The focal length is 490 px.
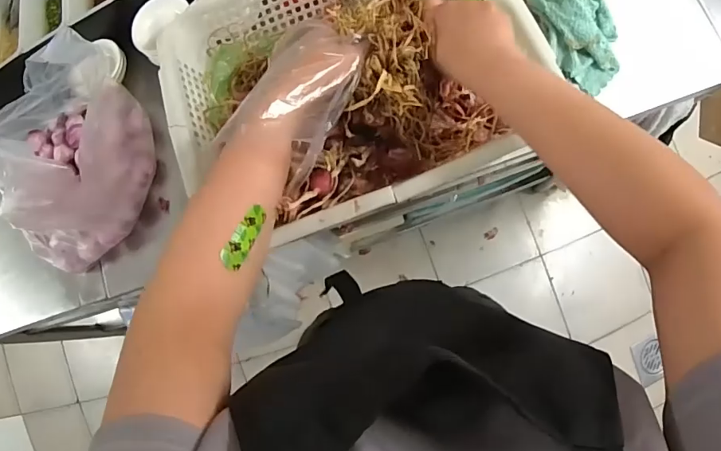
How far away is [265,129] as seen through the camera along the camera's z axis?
355mm

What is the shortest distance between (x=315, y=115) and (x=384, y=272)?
0.948 m

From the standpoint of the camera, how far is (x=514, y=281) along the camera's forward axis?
1.271m

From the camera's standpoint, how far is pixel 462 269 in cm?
128.2

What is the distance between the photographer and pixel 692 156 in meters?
1.247

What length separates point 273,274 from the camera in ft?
2.513

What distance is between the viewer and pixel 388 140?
44.4 cm

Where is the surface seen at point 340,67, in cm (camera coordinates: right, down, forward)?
(-1.7, -12.8, 38.4)

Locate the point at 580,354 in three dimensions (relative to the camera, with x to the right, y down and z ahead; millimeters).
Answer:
(131, 80, 266)

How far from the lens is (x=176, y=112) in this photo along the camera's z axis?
41.3cm

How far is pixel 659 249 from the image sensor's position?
0.283 meters

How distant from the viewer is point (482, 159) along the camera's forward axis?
416mm

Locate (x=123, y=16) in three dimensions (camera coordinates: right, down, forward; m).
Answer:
(-0.288, -0.241, 0.496)
